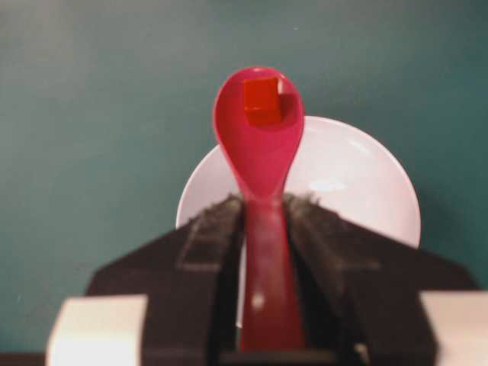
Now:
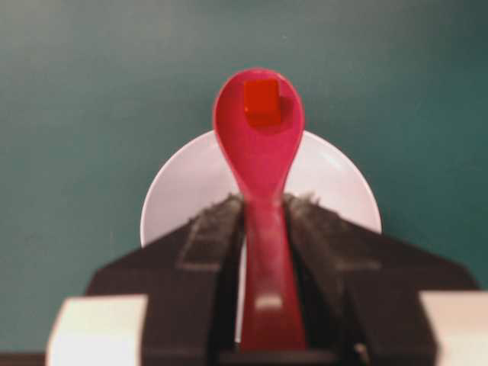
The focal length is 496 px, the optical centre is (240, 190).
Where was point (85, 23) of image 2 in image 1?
[101, 55]
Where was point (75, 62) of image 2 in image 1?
[98, 93]
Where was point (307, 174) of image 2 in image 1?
[335, 161]
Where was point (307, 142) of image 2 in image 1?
[328, 129]
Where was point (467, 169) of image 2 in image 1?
out of view
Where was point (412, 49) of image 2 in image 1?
[427, 15]
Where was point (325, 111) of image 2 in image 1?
[346, 95]
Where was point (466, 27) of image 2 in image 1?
out of view
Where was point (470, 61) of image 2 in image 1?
out of view
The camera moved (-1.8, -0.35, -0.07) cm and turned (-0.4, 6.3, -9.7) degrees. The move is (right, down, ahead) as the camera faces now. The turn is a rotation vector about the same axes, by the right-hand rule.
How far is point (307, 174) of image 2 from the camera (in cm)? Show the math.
Same point in image 1: (335, 161)
Lens distortion: small
Without the rotation = (335, 161) rotated by (0.4, -6.3, 9.7) degrees = (283, 170)
Parallax in x = 283 - 307 = -24 px
Pixels from centre = 283 - 240 = 43 px
Depth = (focal length * move right - pixels from centre * move ahead) / parallax = (496 * (-1.8) - 43 * (-0.07)) / (-24) = (-892.8 - (-3.01)) / (-24) = -889.79 / (-24) = 37.1 cm
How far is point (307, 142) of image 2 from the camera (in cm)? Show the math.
Same point in image 1: (328, 129)
Lens distortion: small
Without the rotation = (328, 129) rotated by (0.4, -6.3, 9.7) degrees = (282, 137)
Parallax in x = 282 - 307 = -25 px
Pixels from centre = 282 - 240 = 42 px
Depth = (focal length * move right - pixels from centre * move ahead) / parallax = (496 * (-1.8) - 42 * (-0.07)) / (-25) = (-892.8 - (-2.94)) / (-25) = -889.86 / (-25) = 35.6 cm
